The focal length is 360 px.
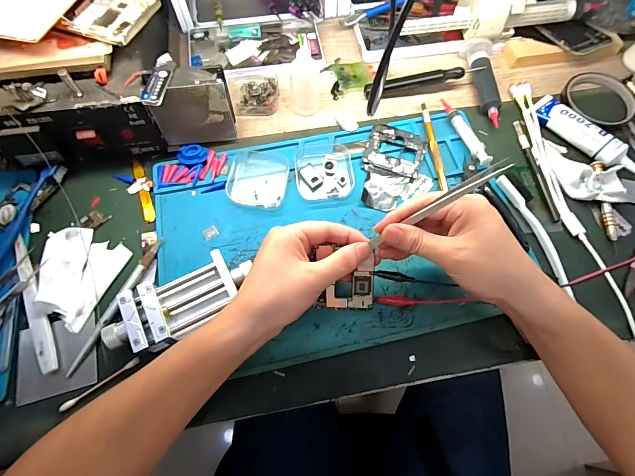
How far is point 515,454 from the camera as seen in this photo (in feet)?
3.091

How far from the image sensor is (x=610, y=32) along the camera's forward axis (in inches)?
18.80

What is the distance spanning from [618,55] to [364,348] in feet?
1.741

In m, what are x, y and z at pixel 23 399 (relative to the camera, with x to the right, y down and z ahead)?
(-0.254, 0.140, 0.317)

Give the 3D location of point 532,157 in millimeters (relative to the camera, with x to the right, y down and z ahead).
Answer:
(250, -93, 418)

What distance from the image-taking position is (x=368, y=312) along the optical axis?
347 mm

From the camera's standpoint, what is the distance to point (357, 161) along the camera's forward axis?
412 mm

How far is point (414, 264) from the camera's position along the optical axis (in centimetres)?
36.9

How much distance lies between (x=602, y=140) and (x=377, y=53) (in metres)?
0.292

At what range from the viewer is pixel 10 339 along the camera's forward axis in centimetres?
33.6

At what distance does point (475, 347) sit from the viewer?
336 mm

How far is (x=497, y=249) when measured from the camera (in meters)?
0.273

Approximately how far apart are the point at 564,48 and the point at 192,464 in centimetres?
117.8

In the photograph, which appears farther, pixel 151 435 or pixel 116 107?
pixel 116 107

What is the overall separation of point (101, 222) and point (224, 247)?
13.5cm

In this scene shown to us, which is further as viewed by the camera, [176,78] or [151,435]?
[176,78]

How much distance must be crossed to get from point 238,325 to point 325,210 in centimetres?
16.8

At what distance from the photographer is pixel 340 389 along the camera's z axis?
12.66 inches

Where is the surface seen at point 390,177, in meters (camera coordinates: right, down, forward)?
(0.083, -0.069, 0.410)

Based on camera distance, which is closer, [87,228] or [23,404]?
[23,404]

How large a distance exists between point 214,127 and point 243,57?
5.34 inches

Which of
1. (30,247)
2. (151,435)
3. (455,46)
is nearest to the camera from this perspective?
(151,435)

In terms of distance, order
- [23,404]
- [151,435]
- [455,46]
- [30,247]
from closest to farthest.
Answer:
[151,435], [23,404], [30,247], [455,46]
